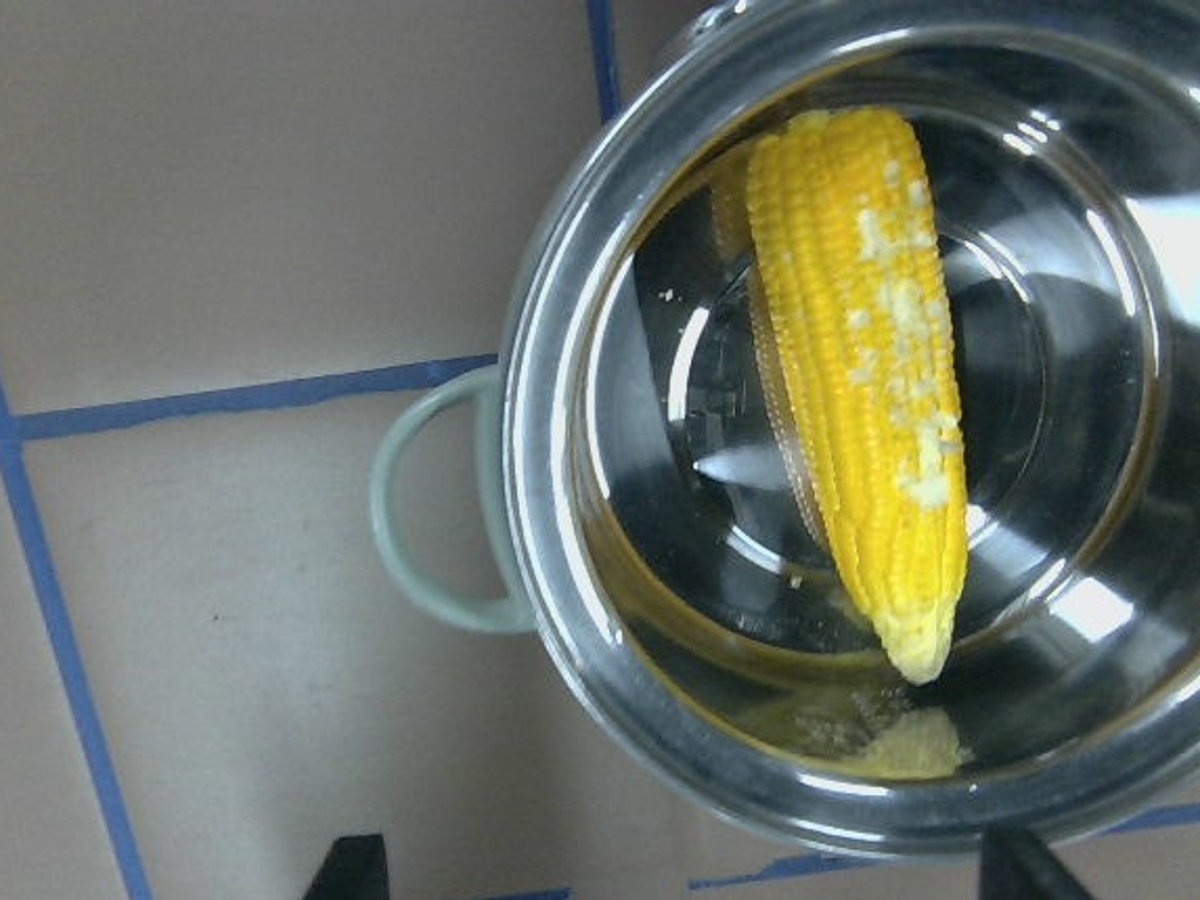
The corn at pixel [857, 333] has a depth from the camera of 269 millimetres.
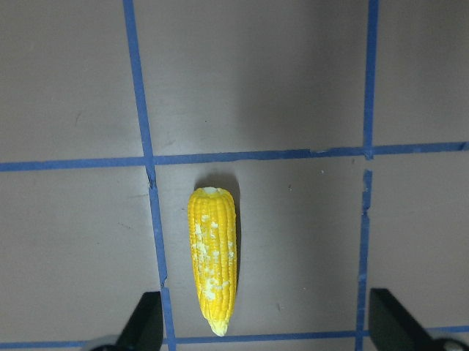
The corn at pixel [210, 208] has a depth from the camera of 338 millimetres.
